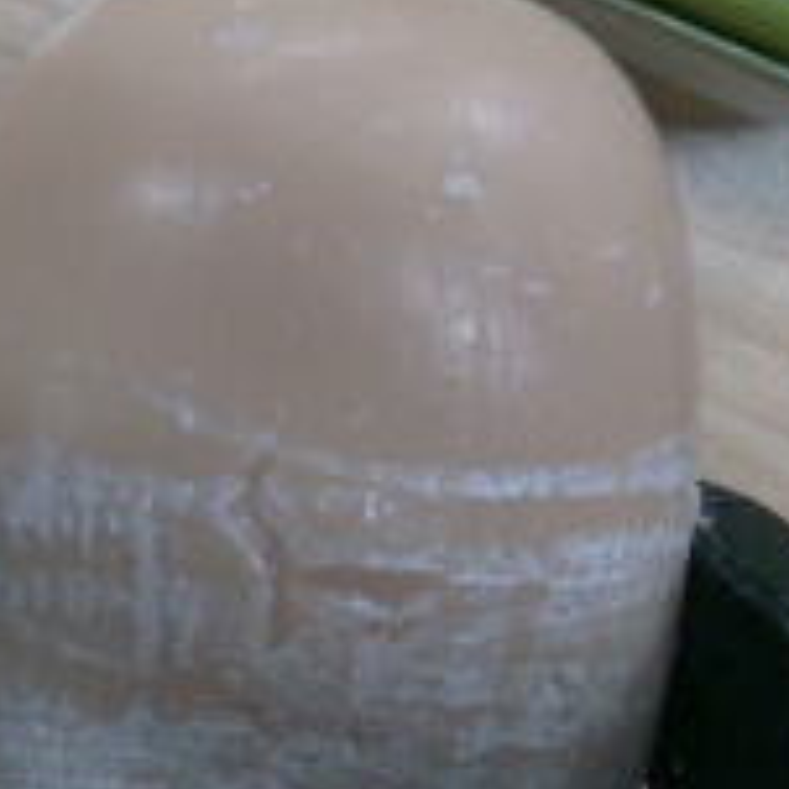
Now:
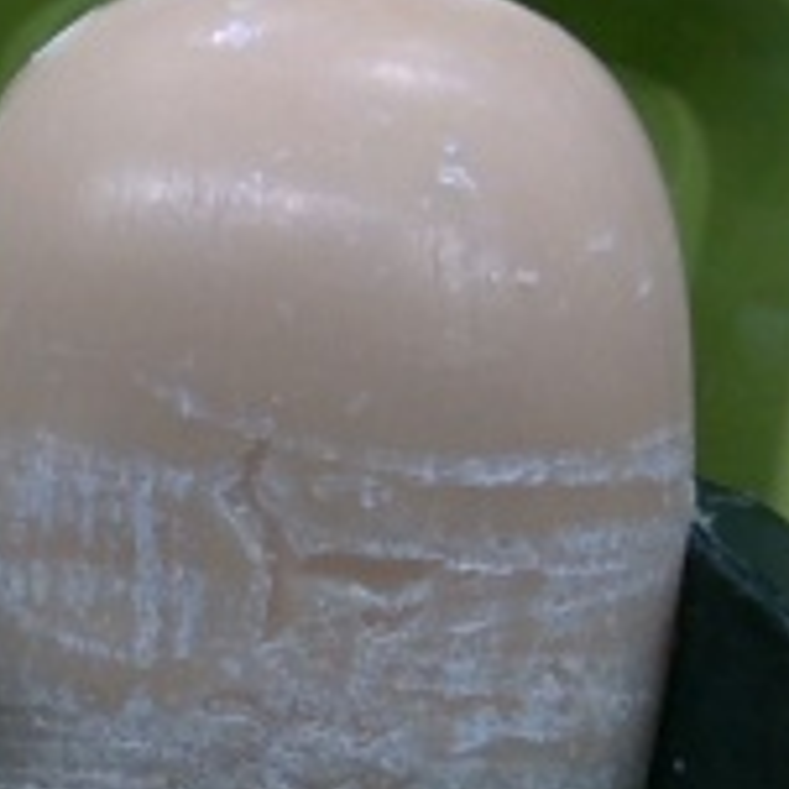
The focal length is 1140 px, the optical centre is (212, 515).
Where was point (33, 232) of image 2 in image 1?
moved
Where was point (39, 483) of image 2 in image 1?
moved
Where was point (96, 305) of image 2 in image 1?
moved
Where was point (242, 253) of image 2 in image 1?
moved
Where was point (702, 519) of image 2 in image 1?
on the gripper
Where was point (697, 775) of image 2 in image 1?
on the gripper
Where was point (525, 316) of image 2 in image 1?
moved
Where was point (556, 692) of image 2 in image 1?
moved
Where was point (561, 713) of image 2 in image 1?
moved
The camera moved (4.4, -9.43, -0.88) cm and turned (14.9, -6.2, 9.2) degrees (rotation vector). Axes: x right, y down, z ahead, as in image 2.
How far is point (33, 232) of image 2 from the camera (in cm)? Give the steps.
Same point in image 1: it moved, so can't triangulate
Depth by eye: about 7.0 cm
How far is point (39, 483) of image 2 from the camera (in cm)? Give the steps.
Same point in image 1: it moved, so can't triangulate
Depth by eye: about 7.2 cm
